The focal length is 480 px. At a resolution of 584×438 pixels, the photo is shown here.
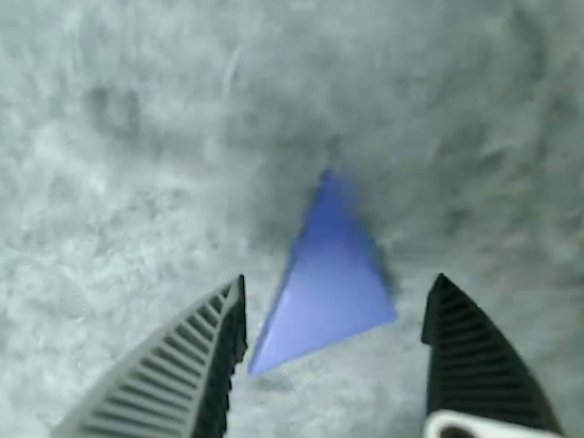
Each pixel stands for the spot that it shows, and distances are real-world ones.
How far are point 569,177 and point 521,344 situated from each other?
0.06m

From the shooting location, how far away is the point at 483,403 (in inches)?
3.24

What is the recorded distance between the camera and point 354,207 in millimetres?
138

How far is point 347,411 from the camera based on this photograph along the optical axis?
162 millimetres

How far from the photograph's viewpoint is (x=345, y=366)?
0.512 feet

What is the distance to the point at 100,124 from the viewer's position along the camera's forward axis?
0.430ft

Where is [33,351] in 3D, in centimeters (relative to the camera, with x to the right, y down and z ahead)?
(-8.2, 4.2, 15.6)

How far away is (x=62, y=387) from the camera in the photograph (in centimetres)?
16.0

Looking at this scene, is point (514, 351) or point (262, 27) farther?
point (262, 27)

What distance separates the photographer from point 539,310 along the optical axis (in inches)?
5.80

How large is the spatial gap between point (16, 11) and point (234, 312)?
0.300 ft

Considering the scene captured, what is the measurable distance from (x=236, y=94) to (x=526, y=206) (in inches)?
3.44

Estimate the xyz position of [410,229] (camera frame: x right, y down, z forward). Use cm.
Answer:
(3.5, 0.3, 14.0)

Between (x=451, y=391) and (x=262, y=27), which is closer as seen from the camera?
(x=451, y=391)

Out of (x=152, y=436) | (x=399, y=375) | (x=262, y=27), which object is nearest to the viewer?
(x=152, y=436)

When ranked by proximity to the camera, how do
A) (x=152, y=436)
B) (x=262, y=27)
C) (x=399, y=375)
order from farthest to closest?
(x=399, y=375), (x=262, y=27), (x=152, y=436)

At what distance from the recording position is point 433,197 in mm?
136

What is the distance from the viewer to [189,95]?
128 millimetres

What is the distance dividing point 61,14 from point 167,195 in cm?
5.2

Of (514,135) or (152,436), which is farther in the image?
(514,135)

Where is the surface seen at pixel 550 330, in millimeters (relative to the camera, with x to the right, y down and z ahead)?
(81, 35, 150)

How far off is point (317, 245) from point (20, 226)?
0.279ft

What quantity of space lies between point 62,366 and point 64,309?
0.02 m
